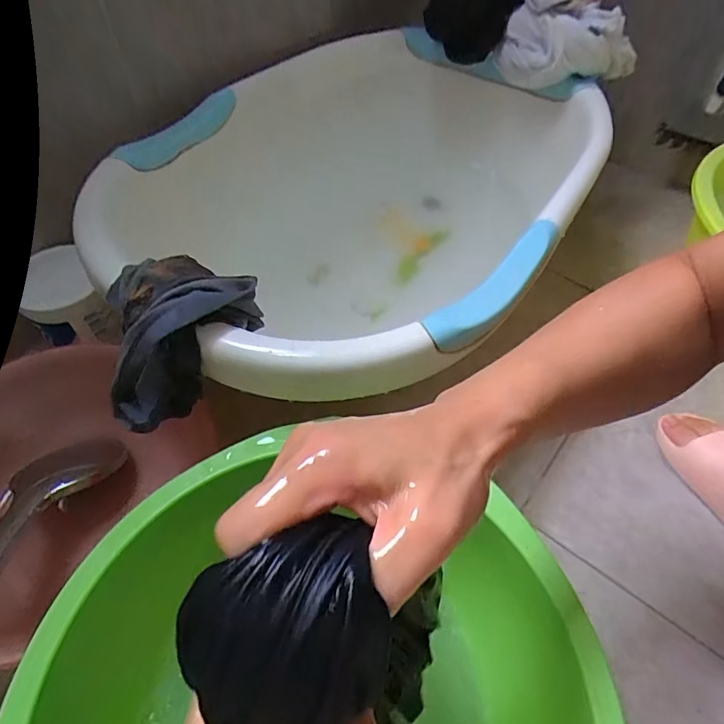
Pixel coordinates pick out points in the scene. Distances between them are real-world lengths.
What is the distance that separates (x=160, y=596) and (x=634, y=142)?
1074mm

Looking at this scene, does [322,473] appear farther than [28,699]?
No

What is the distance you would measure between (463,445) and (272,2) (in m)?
0.937

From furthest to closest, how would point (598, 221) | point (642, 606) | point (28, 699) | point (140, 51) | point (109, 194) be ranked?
point (598, 221) > point (140, 51) > point (109, 194) > point (642, 606) > point (28, 699)

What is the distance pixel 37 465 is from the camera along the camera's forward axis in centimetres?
54.6

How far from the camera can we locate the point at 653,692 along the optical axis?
17.37 inches

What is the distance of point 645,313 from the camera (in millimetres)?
260

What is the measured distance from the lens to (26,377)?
1.756 ft

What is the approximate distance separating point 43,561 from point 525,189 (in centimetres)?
94.8

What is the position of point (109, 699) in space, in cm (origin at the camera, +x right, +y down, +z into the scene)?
(-17.5, 23.4, 33.0)

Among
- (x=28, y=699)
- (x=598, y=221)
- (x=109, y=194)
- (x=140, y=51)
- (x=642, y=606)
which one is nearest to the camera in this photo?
(x=28, y=699)

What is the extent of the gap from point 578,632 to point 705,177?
0.692 metres

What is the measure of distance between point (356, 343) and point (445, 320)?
82mm

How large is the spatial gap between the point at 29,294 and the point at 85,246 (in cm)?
15.1

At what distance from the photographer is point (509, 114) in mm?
772

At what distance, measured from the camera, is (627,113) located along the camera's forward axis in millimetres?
890

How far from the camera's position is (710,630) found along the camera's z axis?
1.577 feet

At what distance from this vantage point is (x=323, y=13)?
2.742 ft

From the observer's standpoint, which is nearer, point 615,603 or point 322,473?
point 322,473

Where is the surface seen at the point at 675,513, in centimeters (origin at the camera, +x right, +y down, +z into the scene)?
(35.9, 17.3, 54.4)

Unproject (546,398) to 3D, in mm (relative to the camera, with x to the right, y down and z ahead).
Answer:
(85, 17, 219)

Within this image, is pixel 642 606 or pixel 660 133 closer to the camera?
pixel 642 606

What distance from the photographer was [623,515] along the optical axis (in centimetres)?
54.6
